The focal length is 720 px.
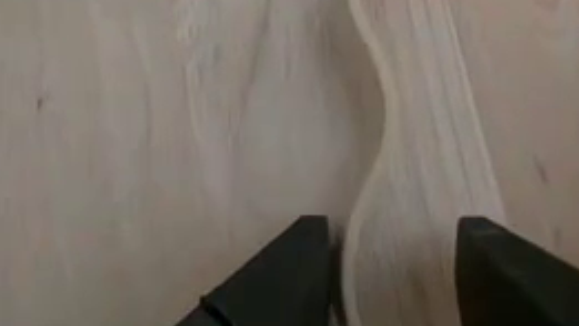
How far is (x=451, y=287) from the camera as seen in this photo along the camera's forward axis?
11.4cm

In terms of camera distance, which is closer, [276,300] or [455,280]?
[276,300]

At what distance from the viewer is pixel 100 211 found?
0.110 metres

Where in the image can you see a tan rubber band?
(537, 52)

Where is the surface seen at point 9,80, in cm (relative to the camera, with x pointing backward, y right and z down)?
(-11.1, -4.3, -1.3)

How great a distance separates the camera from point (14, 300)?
106 millimetres

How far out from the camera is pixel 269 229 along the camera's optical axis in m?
0.112

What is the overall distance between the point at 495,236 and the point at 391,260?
0.021m

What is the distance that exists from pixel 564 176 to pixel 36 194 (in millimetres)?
85

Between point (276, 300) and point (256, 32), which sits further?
point (256, 32)

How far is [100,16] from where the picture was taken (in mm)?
115

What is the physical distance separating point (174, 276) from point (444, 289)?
1.66 inches

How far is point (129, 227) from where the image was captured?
0.360ft

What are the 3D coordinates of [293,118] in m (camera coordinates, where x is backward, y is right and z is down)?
(-0.116, 0.001, -0.007)

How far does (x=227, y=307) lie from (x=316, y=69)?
0.173ft

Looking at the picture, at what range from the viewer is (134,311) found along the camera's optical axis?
0.354 ft

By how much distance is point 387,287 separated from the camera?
11.3 cm
